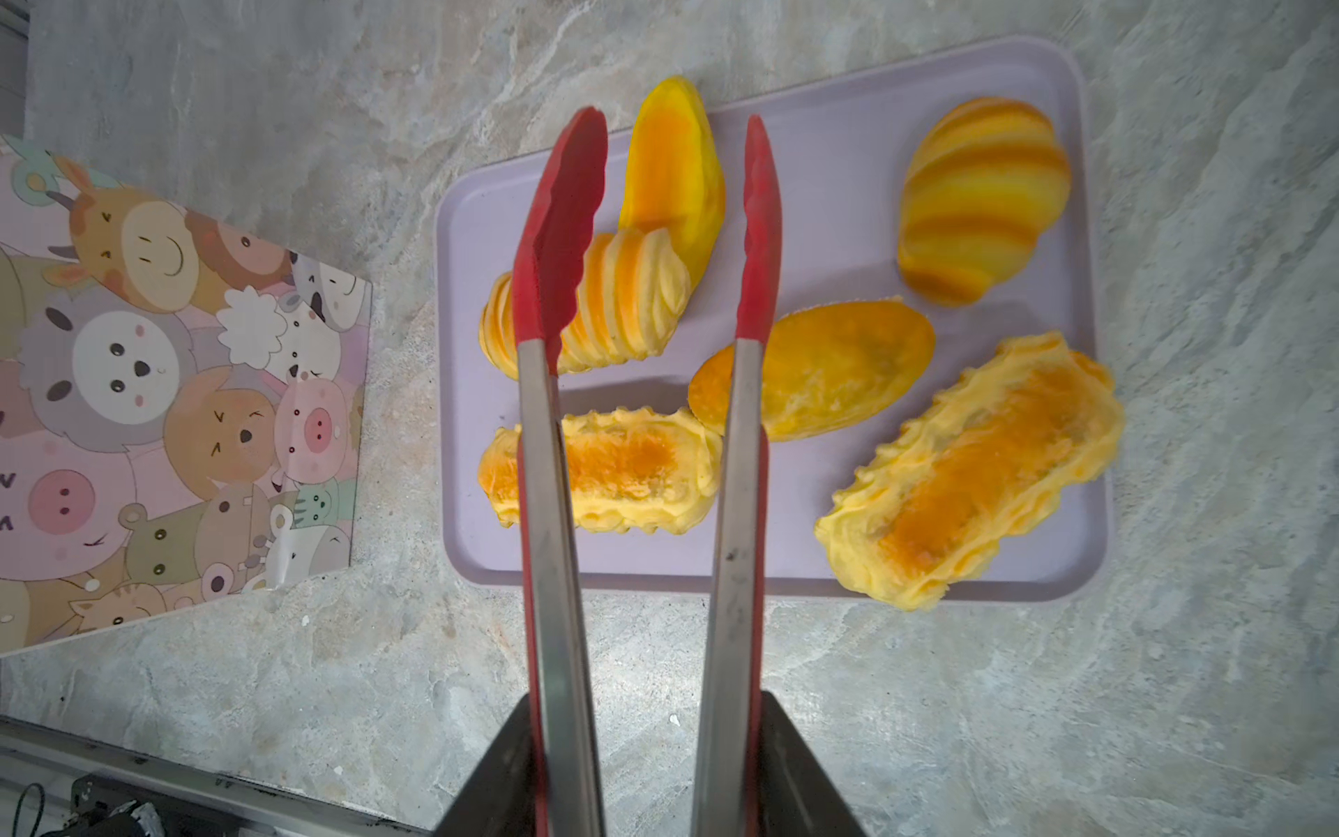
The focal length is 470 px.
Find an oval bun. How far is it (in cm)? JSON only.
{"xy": [834, 370], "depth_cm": 22.0}
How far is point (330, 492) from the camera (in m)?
0.342
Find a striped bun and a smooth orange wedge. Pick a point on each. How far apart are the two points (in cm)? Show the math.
Striped bun: pixel (978, 203), depth ≈ 21.3 cm
Smooth orange wedge: pixel (674, 173), depth ≈ 25.3 cm
Difference in the image plane ≈ 14.0 cm
Depth difference = 25.3 − 21.3 = 4.0 cm
Distance = √(difference in the image plane² + depth difference²) = √(14.0² + 4.0²) = 14.6 cm
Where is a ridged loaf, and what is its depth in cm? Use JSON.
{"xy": [630, 304], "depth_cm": 22.9}
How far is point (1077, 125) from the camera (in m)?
0.238
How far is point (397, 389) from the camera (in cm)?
35.6
